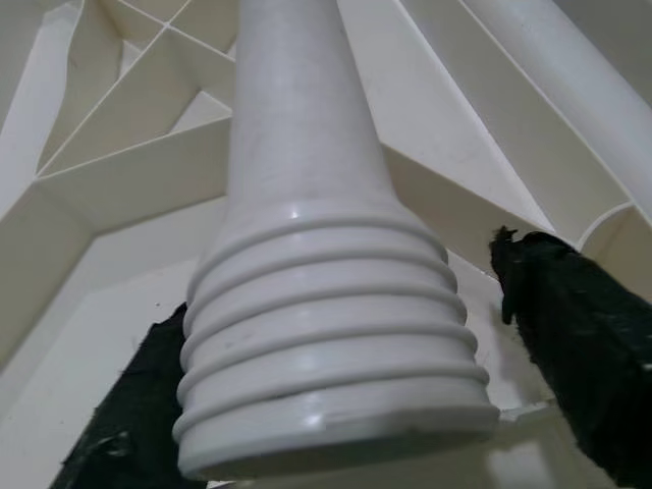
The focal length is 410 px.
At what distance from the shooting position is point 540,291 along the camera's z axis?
79 millimetres

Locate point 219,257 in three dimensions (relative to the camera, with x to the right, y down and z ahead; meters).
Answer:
(-0.018, 0.003, 0.067)

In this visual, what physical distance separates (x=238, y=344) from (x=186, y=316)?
14mm

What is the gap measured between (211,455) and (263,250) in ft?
0.096

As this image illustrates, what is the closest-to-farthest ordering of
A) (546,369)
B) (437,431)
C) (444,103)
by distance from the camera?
(437,431) < (546,369) < (444,103)

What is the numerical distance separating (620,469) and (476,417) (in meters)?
0.023

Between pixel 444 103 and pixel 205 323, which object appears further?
pixel 444 103

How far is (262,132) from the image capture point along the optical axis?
87 mm

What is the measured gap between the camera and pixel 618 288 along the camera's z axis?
7.1 centimetres

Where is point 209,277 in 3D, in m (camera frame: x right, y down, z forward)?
(-0.020, 0.006, 0.068)

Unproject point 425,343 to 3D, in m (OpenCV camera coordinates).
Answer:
(0.014, 0.015, 0.059)

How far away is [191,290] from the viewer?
0.229 feet

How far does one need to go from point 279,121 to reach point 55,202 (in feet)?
0.477

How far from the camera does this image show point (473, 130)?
201 millimetres

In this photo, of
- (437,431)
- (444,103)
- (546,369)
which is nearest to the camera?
(437,431)

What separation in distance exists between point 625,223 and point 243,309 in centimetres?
12.2

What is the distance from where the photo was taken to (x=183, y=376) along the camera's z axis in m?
0.069

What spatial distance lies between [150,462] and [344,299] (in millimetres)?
38

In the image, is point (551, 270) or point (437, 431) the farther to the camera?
point (551, 270)

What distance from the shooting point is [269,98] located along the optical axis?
9.3 cm

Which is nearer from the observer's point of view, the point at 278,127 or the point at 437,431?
the point at 437,431

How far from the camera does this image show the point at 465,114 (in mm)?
208

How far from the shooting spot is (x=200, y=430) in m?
0.058
